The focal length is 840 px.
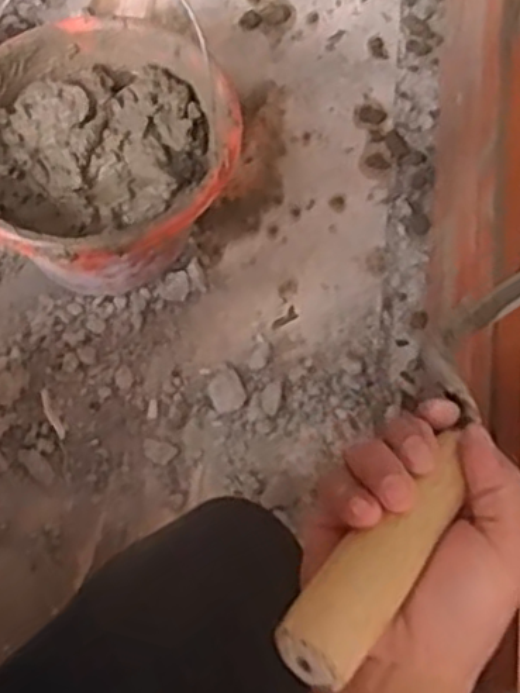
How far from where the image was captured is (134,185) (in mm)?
680

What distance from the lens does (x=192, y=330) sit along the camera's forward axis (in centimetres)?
79.1

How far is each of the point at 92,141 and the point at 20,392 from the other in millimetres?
234

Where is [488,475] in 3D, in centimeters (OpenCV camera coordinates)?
(9.5, 5.2, 37.7)

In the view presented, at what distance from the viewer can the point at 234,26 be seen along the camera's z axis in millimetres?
907

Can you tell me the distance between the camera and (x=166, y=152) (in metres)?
0.69

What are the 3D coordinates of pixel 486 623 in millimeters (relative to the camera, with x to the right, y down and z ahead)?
(85, 104, 352)

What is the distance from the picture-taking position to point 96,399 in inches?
29.65

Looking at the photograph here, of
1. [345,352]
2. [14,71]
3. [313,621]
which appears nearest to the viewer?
[313,621]

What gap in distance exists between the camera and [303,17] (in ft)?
3.01

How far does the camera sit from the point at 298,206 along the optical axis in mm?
841

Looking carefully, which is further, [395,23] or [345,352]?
[395,23]

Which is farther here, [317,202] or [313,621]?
[317,202]

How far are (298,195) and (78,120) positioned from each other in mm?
247

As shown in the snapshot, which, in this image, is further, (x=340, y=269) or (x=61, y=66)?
(x=340, y=269)

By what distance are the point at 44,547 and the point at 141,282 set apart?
24.3 centimetres

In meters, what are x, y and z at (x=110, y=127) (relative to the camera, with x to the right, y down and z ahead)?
(-0.130, -0.191, 0.703)

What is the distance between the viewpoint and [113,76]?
742 mm

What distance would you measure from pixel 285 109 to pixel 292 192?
0.330 feet

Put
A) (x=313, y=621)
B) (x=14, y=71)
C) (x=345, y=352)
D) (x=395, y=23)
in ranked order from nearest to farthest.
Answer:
(x=313, y=621) → (x=14, y=71) → (x=345, y=352) → (x=395, y=23)

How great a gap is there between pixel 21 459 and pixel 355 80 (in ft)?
1.72

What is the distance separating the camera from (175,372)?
0.78m

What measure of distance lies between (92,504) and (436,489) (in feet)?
1.40
